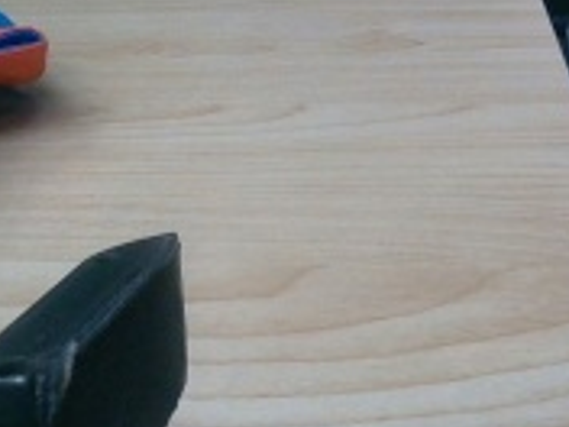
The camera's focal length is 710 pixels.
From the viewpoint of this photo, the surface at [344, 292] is 18.9 centimeters away.
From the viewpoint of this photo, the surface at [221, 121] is 27.7 centimeters away.
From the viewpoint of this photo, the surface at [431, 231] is 20.6 centimeters away.
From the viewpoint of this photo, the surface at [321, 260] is 20.1 centimeters away.
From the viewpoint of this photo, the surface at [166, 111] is 28.8 centimeters away.
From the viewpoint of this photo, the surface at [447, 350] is 16.7 centimeters away.
